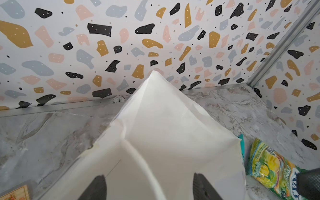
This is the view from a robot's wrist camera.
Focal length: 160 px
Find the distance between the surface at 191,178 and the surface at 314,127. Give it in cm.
69.3 cm
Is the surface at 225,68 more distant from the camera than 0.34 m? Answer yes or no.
yes
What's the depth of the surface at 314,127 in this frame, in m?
0.612 m
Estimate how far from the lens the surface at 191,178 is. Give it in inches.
6.1 in
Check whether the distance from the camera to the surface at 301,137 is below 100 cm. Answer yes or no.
yes
